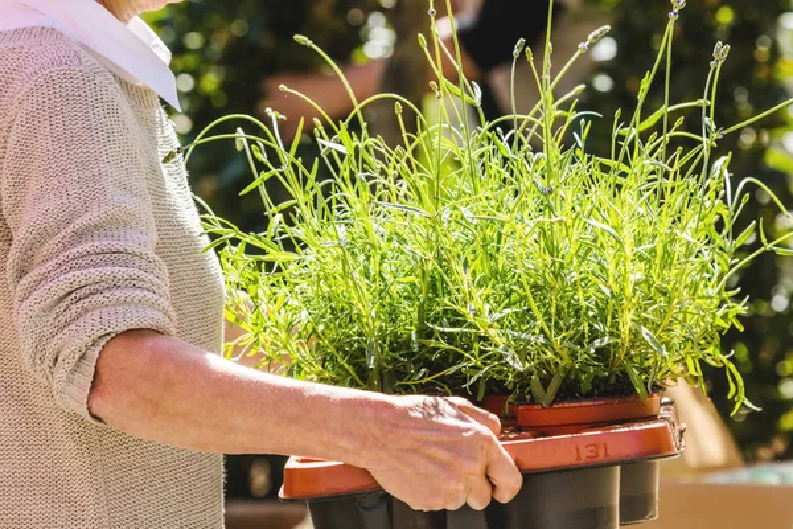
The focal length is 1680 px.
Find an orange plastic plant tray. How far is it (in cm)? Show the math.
Location: (518, 448)
Endpoints: (284, 484), (681, 437)
Apparent size = sqrt((681 - 284)**2 + (484 - 437)**2) = 400 px
True size ~ 32.0 cm
Depth = focal length * true size / apparent size = 1680 * 32.0 / 400 = 134.4 cm
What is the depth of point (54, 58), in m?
1.487
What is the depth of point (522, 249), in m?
1.404
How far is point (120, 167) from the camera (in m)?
1.470
